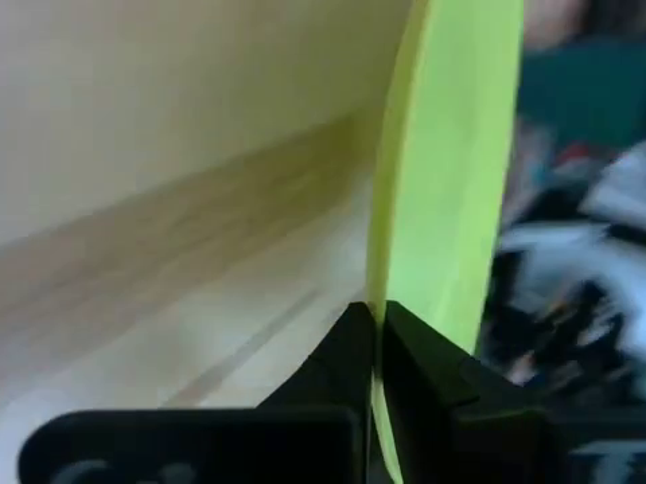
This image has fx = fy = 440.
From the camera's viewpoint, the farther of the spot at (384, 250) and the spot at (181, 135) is the spot at (181, 135).
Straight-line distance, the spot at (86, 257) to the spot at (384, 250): 3.8 inches.
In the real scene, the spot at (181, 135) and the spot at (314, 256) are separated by 4.4 inches, point to point.
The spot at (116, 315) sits 6.0 inches from the camera.
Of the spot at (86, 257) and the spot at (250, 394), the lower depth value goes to the spot at (86, 257).
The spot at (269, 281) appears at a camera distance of 8.5 inches.
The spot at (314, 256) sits 9.5 inches from the camera.
